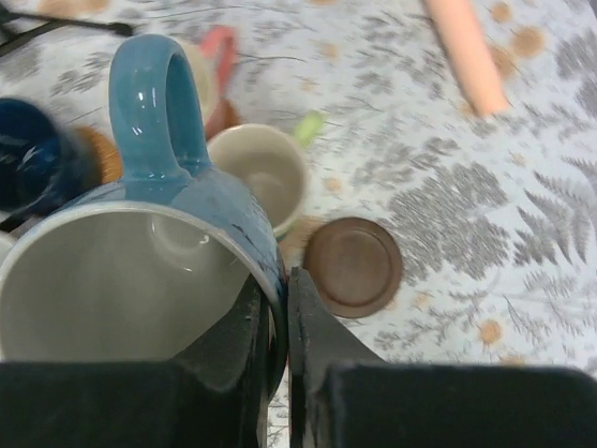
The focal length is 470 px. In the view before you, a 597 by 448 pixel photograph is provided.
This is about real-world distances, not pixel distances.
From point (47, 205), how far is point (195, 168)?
0.261 m

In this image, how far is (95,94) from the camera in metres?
0.438

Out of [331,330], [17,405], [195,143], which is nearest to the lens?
[17,405]

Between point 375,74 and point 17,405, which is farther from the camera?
point 375,74

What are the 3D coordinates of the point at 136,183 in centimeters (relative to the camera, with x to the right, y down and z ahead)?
(-4.4, -1.1, 12.4)

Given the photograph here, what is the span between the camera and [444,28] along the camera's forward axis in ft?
1.411

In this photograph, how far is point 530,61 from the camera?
1.468 ft

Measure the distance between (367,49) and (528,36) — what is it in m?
0.156

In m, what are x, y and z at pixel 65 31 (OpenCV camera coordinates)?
(-0.229, -0.189, 0.445)

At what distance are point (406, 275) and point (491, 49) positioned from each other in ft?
0.762

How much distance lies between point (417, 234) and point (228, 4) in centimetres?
28.6

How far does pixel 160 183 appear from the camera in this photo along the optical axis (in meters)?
0.126

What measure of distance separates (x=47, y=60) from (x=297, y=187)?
11.60 inches

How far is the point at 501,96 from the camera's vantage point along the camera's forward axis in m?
0.420

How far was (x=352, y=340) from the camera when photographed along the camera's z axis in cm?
8.9

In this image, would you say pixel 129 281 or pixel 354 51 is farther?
pixel 354 51

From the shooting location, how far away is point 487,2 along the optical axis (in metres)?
0.453

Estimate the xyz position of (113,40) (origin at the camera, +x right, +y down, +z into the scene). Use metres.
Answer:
(-0.182, -0.180, 0.444)

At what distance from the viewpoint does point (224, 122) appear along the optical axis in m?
0.396

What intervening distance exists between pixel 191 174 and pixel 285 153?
0.200 meters

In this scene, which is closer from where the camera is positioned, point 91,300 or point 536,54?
point 91,300

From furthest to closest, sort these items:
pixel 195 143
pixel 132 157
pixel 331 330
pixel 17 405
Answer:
pixel 195 143
pixel 132 157
pixel 331 330
pixel 17 405

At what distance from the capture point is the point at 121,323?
0.161 m
